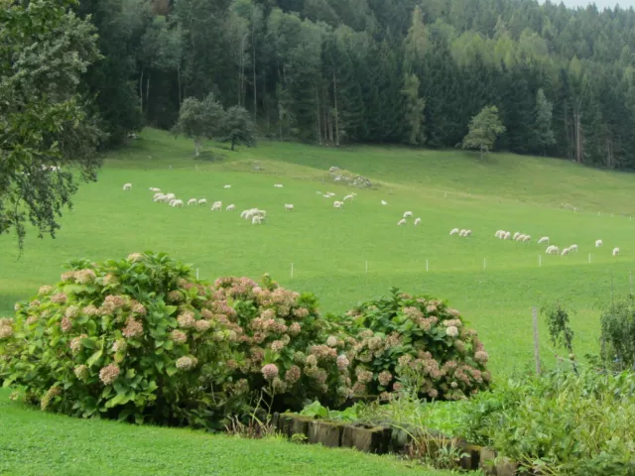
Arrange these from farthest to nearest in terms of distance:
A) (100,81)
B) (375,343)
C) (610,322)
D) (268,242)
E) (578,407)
1. (100,81)
2. (268,242)
3. (610,322)
4. (375,343)
5. (578,407)

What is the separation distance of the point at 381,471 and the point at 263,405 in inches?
134

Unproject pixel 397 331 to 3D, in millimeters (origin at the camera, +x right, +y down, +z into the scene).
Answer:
(1142, 1340, 11985)

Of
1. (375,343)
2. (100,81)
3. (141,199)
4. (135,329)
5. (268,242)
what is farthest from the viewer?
(100,81)

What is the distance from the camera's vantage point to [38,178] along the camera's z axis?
1110 inches

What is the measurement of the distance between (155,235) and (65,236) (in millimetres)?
4636

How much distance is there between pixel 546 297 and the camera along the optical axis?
36437 millimetres

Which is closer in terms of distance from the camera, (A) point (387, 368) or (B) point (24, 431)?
(B) point (24, 431)

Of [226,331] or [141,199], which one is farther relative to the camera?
[141,199]

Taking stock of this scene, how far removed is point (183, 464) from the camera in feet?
24.7

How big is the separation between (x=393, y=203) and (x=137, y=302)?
2227 inches

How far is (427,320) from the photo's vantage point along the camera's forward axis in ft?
38.8

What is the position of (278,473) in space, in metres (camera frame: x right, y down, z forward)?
(-0.33, 2.03, 7.32)

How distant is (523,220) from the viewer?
64680mm

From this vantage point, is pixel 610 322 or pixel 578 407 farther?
pixel 610 322

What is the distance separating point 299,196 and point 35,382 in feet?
172

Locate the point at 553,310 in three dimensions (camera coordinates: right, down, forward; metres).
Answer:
(5.30, 1.64, 18.60)

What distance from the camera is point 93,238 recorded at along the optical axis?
45.2 m

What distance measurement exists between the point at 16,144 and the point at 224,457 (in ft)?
21.6

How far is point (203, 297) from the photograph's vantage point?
10645 mm

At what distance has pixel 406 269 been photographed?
4352 cm

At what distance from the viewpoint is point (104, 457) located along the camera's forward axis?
7.72 m

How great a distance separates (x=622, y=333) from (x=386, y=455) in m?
10.1
